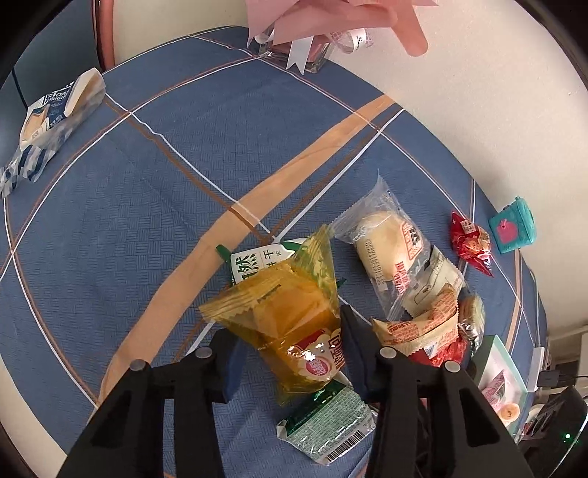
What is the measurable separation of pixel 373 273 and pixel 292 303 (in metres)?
0.090

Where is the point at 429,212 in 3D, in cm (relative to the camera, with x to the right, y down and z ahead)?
(16.7, -5.0, 23.9)

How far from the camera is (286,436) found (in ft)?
0.367

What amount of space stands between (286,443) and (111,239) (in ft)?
0.690

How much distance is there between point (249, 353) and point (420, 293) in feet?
0.537

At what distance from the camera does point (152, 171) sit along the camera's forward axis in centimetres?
16.4

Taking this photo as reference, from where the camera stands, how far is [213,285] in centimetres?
15.2

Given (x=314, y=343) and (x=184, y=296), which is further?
(x=184, y=296)

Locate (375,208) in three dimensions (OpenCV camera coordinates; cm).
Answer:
(6.2, -3.4, 16.0)

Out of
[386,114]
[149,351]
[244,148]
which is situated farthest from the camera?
[386,114]

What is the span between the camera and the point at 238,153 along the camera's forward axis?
0.192 meters

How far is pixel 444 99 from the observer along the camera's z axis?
10.36 inches

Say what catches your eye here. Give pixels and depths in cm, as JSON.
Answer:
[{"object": "yellow snack bag", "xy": [290, 327], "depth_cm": 9.3}, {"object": "blue plaid table", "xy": [154, 191], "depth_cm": 15.9}, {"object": "green-and-white packet", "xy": [257, 257], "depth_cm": 14.3}, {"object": "green barcode packet", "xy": [326, 422], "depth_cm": 11.8}]

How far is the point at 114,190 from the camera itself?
0.488 feet

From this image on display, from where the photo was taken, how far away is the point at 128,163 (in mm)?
159

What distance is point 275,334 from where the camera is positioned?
91 millimetres

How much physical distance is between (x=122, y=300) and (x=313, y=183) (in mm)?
190

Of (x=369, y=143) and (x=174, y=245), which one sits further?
(x=369, y=143)
